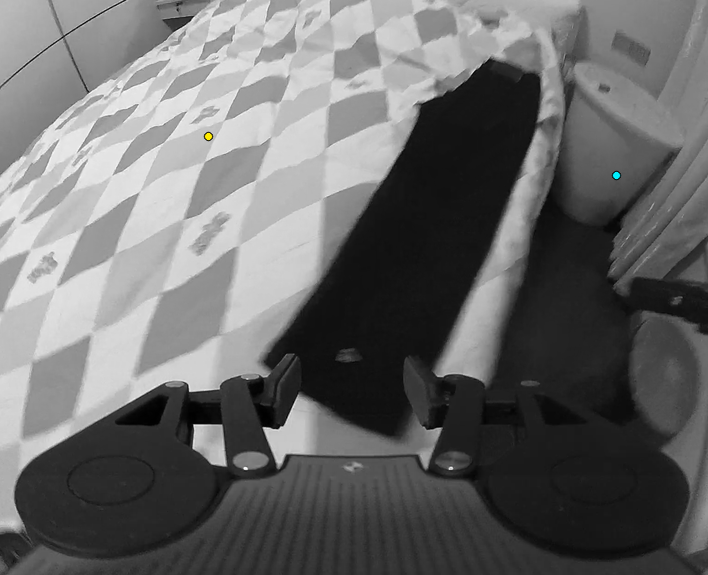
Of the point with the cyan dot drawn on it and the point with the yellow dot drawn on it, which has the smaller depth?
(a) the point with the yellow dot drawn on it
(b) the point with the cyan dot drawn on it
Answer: a
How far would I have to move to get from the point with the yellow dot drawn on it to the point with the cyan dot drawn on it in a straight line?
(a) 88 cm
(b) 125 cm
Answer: b
